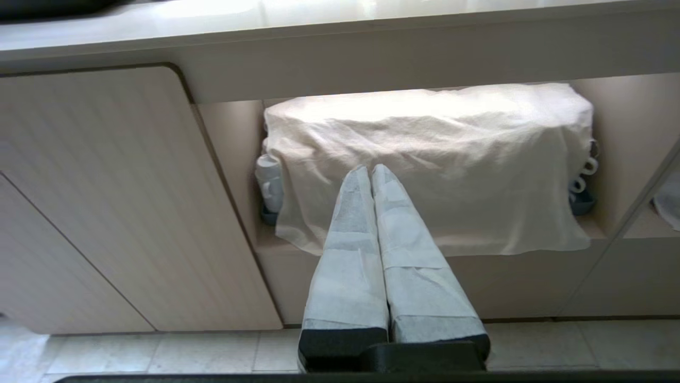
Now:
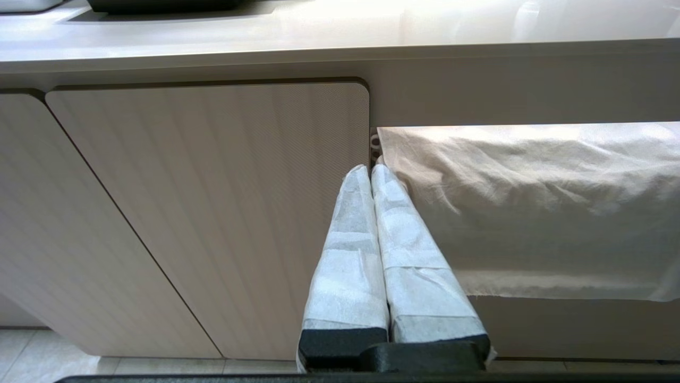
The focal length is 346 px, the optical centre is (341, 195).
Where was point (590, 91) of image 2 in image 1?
[357, 65]
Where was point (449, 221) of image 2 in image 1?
[322, 191]
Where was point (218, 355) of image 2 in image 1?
[151, 329]
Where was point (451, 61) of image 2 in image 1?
[234, 46]
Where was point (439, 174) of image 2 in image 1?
[310, 150]
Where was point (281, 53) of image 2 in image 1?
[98, 46]
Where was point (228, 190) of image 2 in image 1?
[98, 165]
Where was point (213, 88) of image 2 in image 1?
[53, 77]
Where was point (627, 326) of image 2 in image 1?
[501, 283]
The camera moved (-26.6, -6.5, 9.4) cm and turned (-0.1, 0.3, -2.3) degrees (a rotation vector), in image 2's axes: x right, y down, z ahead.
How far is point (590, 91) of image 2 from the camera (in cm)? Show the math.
Match in image 1: (357, 65)
Lens distortion: small
With the camera's turn undone = (357, 65) rotated by (0.1, -0.3, 2.3) degrees = (360, 65)
Parallax in x = 360 - 590 = -230 px
Pixels from centre = 360 - 341 = 19 px
Depth = (focal length * move right - pixels from centre * move ahead) / parallax = (346 * (-26.6) - 19 * 9.4) / (-230) = (-9203.6 - 178.6) / (-230) = -9382.2 / (-230) = 40.8 cm
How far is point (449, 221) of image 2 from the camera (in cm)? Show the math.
Match in image 1: (322, 191)
Lens distortion: small
With the camera's turn undone = (322, 191) rotated by (0.1, -0.3, 2.3) degrees = (320, 190)
Parallax in x = 320 - 449 = -129 px
Pixels from centre = 320 - 341 = -21 px
Depth = (focal length * move right - pixels from centre * move ahead) / parallax = (346 * (-26.6) - (-21) * 9.4) / (-129) = (-9203.6 - (-197.4)) / (-129) = -9006.2 / (-129) = 69.8 cm
